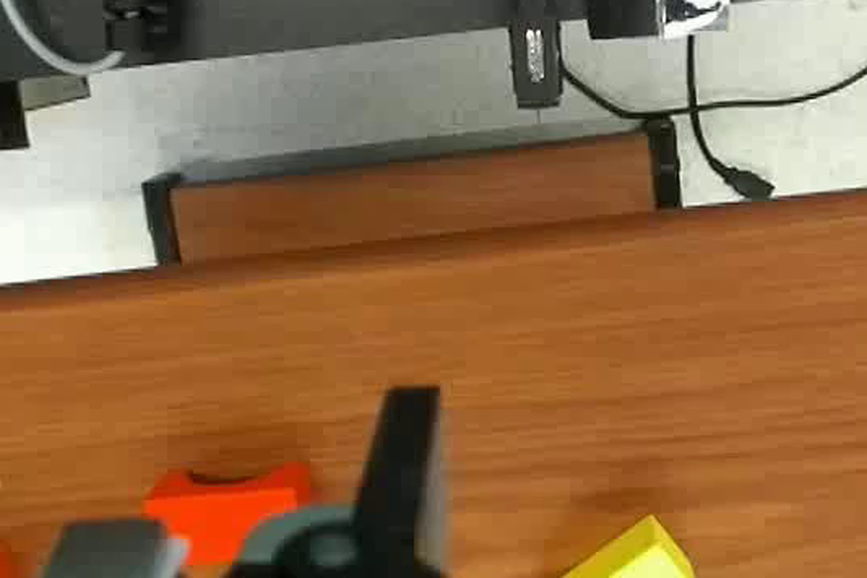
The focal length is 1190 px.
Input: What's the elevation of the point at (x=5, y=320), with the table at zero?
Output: 0 mm.
